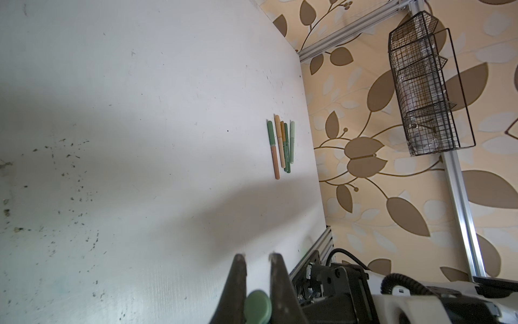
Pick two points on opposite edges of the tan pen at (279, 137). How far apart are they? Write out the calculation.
True size ≈ 13.8 cm
Edges: (276, 115), (284, 167)
Apparent size = √((284 − 276)² + (167 − 115)²) = 53 px
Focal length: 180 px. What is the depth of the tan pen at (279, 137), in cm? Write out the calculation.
Depth = focal length × true size ÷ apparent size = 180 × 13.8 ÷ 53 = 46.9 cm
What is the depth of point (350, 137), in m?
0.746
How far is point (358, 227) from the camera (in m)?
0.730
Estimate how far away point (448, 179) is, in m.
0.566
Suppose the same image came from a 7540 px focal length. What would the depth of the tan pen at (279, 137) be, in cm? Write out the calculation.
Depth = focal length × true size ÷ apparent size = 7540 × 13.8 ÷ 53 = 1963.2 cm
